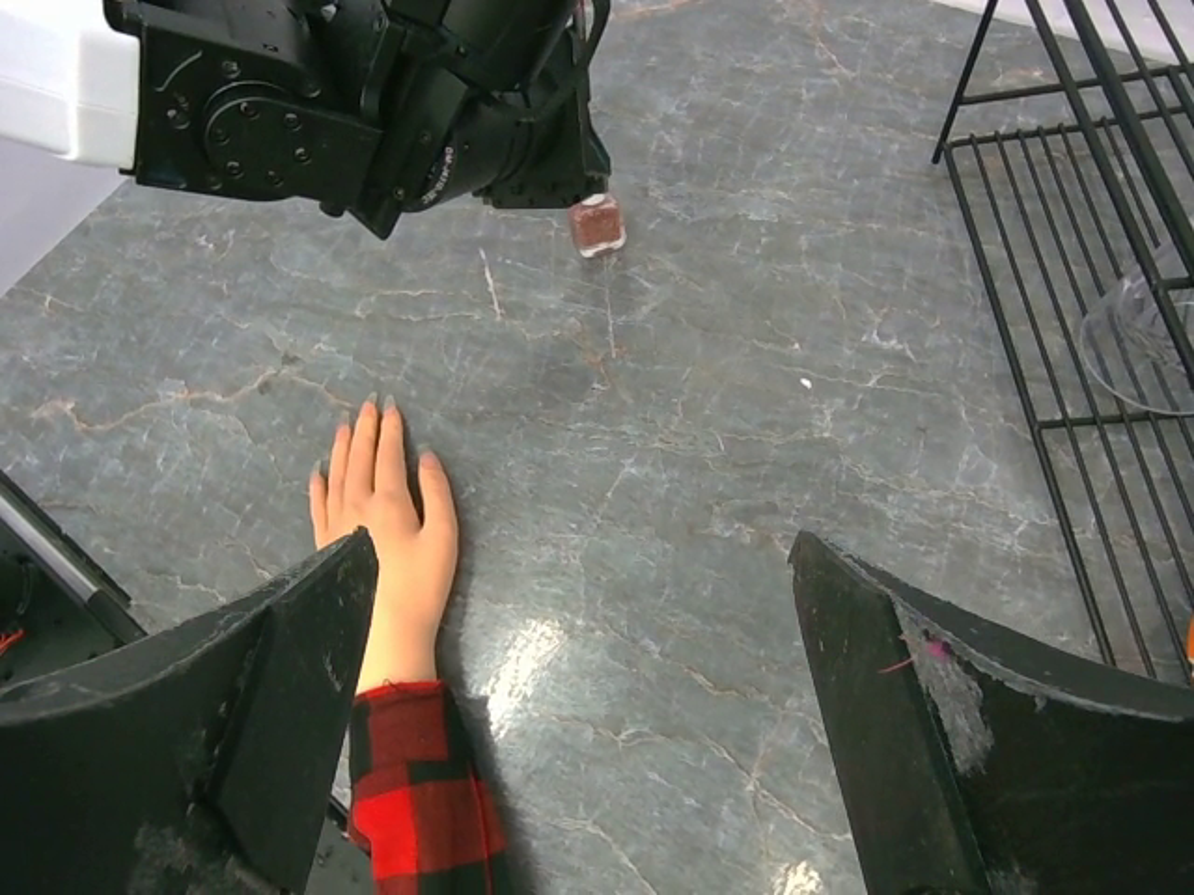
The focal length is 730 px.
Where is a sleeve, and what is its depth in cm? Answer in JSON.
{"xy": [424, 821], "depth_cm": 33.2}
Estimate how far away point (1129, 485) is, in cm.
39.2
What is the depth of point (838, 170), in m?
0.514
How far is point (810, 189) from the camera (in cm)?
51.1
